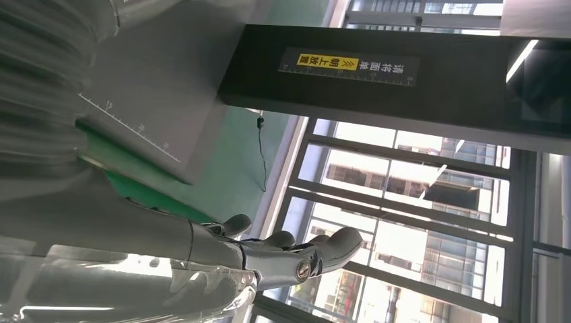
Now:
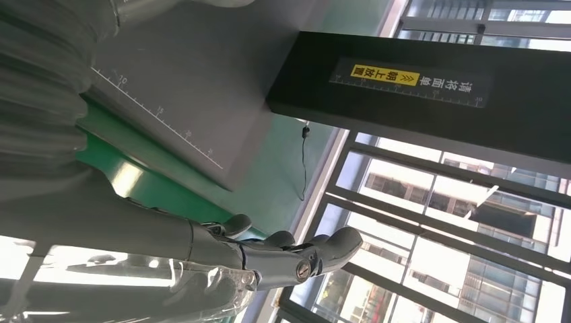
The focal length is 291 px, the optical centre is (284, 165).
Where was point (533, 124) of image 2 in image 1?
[455, 97]
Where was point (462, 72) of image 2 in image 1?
[394, 55]
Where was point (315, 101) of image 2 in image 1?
[266, 90]
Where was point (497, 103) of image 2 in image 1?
[426, 81]
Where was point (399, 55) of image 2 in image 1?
[339, 43]
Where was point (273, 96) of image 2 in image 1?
[225, 87]
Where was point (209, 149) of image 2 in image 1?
[164, 142]
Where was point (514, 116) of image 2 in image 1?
[440, 91]
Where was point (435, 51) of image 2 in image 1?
[370, 38]
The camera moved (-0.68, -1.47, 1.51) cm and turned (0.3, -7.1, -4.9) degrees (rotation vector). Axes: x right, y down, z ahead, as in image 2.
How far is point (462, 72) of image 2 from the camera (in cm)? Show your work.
Same point in image 1: (394, 55)
Lens distortion: small
With the camera's turn undone = (394, 55) rotated by (-0.3, 7.1, 4.9) degrees = (447, 62)
Disparity in x = 447 - 462 = -15 px
Pixels from centre = 447 - 284 = 163 px
Depth = (focal length * move right - pixels from centre * move ahead) / disparity = (291 * (-0.68) - 163 * 1.51) / (-15) = (-197.88 - 246.13) / (-15) = -444.01 / (-15) = 29.6 cm
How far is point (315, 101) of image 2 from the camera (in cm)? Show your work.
Same point in image 1: (266, 90)
Lens distortion: small
With the camera's turn undone = (266, 90) rotated by (-0.3, 7.1, 4.9) degrees = (308, 92)
Disparity in y = 92 - 101 = -9 px, too small to triangulate
Estimated depth ≈ 35.3 cm
